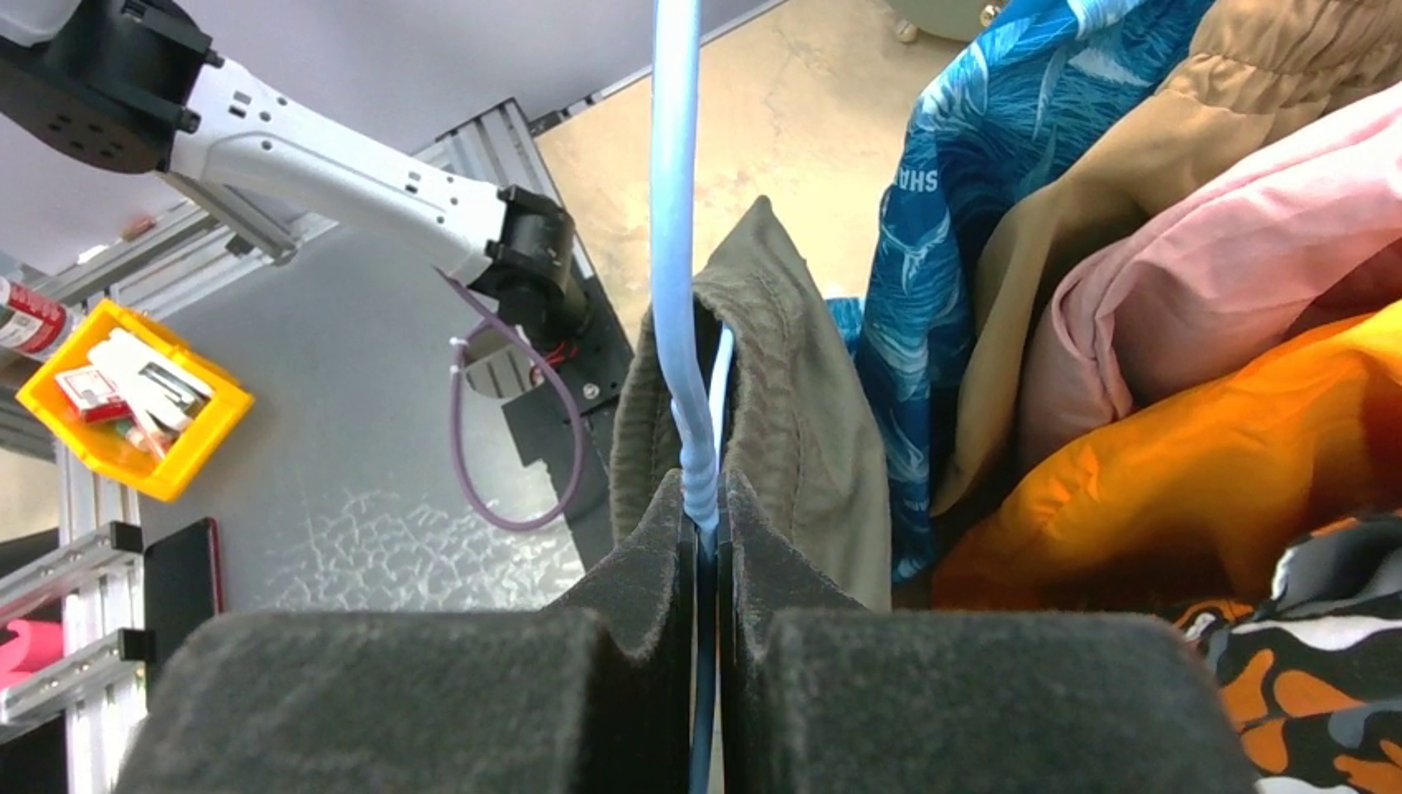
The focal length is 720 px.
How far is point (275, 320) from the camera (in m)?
0.747
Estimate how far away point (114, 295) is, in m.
0.818
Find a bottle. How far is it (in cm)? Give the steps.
Pixel: (37, 318)
Edges: (15, 349), (41, 294)
Span in the image = sqrt((41 - 15)^2 + (349 - 294)^2) = 61 px
Physical span ≈ 6.2 cm
Depth = focal length * physical span / span in the image = 720 * 6.2 / 61 = 73.2 cm
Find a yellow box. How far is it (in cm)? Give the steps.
Pixel: (109, 455)
Edges: (84, 462), (181, 340)
Span in the image = sqrt((181 - 84)^2 + (462 - 340)^2) = 156 px
Physical span ≈ 13.3 cm
Depth = focal length * physical span / span in the image = 720 * 13.3 / 156 = 61.4 cm
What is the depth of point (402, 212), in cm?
47.7
